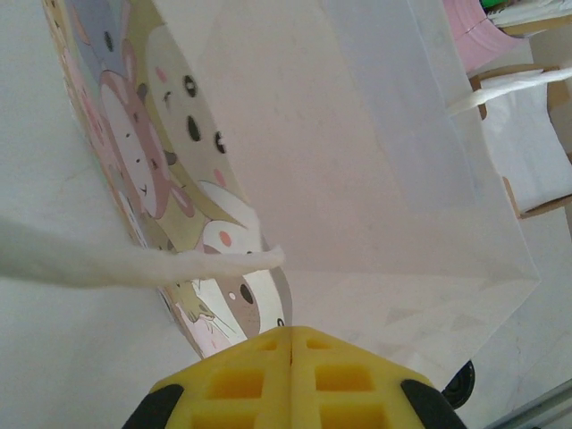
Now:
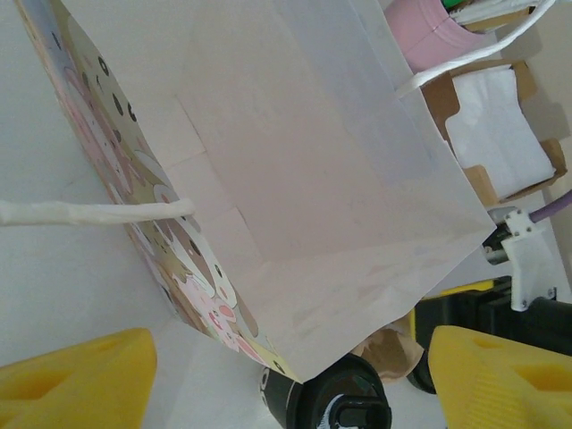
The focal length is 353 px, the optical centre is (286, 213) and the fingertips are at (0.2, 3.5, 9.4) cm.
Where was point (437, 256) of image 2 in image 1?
[471, 311]
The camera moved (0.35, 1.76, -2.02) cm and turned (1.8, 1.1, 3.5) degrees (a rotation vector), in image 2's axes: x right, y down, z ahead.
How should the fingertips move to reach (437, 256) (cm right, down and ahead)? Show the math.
Same point in image 1: (471, 311)
Lens distortion: small
With the camera's turn undone = (471, 311) rotated by (-1.8, -1.1, -3.5) degrees = (470, 311)
Shift in y = 311 - 256 = 55 px
Pixels from centre = 311 - 213 = 98 px
Depth = (focal length * move down - pixels from centre * move ahead) / shift = (353 * 1.76 - 98 * (-2.02)) / 55 = (621.28 - (-197.96)) / 55 = 819.24 / 55 = 14.9 cm
Right of the camera = (x - centre x) * depth / focal length = (437 - 286) * 14.9 / 353 = 6.4 cm
Down from the camera = (y - centre y) * depth / focal length = (256 - 213) * 14.9 / 353 = 1.8 cm
From the fingertips = (right, down, depth) - fingertips = (6.4, 1.8, 14.9) - (0.2, 3.5, 9.4) = (6.2, -1.7, 5.5) cm
Would closing now pinch that exact spot? no
